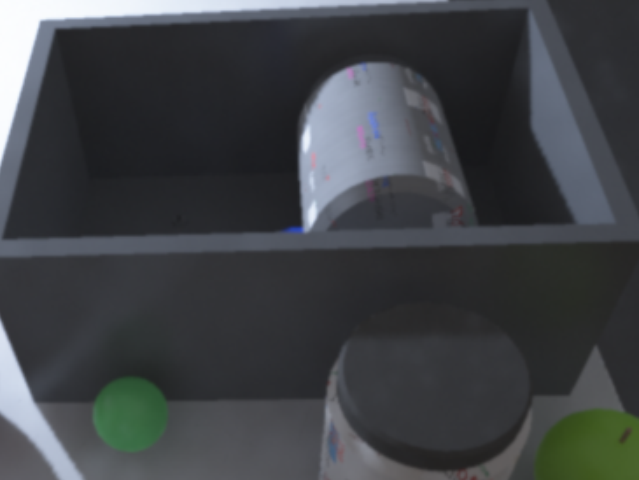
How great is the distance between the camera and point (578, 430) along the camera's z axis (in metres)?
0.39

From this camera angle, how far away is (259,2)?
749 mm

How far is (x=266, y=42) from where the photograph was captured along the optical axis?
20.20 inches

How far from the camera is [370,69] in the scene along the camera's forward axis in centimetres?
49.3

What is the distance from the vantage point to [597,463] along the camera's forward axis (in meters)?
0.38

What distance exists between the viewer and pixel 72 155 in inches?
20.67

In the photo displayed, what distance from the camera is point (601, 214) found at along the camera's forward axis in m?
0.40

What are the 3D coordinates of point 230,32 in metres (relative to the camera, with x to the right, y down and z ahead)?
(-0.055, -0.123, 0.506)

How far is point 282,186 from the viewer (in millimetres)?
575

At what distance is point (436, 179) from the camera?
0.41m
